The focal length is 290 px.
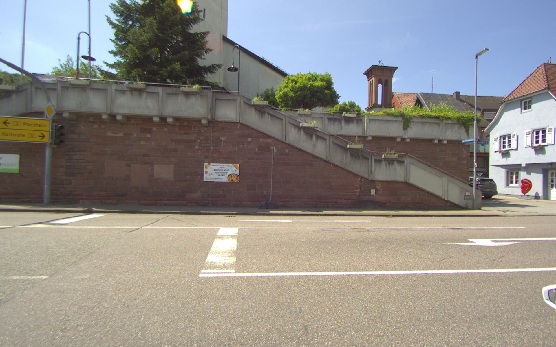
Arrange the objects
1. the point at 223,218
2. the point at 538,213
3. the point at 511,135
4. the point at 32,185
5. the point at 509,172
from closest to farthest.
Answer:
the point at 223,218 → the point at 32,185 → the point at 538,213 → the point at 511,135 → the point at 509,172

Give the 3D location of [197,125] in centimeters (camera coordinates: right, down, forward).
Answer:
(-404, -233, 1388)

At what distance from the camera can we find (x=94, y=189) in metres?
13.2

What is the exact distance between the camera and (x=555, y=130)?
1980 centimetres

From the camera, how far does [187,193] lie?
45.2 ft

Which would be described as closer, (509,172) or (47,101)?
(47,101)

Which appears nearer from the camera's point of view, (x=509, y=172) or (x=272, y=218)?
(x=272, y=218)

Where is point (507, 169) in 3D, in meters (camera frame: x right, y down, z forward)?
(19.06, -0.54, 23.91)

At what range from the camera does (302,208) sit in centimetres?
1351

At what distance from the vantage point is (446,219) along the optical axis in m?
11.2

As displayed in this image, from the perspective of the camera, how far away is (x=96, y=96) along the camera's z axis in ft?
41.6

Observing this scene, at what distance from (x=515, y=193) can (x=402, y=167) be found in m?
14.9

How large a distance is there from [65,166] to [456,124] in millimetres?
21933

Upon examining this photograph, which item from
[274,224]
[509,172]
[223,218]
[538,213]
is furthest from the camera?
[509,172]

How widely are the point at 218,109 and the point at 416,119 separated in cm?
1228

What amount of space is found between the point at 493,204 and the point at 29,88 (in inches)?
976

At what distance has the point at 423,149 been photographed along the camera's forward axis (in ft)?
60.4

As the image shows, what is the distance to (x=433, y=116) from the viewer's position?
18123 millimetres

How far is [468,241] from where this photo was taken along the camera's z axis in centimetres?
671

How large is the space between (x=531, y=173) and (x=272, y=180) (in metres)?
21.0

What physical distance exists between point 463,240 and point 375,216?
522 cm

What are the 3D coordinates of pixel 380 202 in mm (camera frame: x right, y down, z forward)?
(5337, 1363, 15135)
